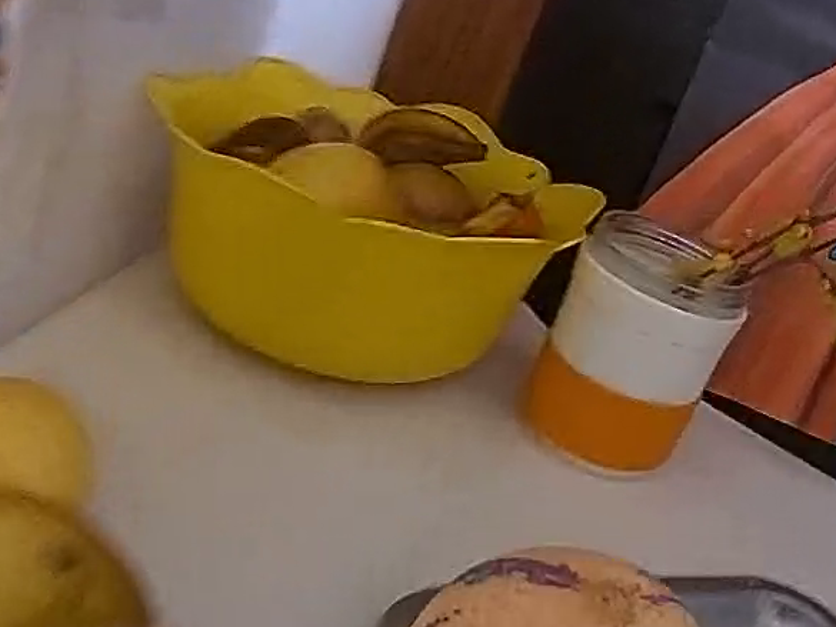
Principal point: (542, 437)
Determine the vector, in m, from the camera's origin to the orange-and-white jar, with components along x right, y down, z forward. 0.038, -0.039, 0.451
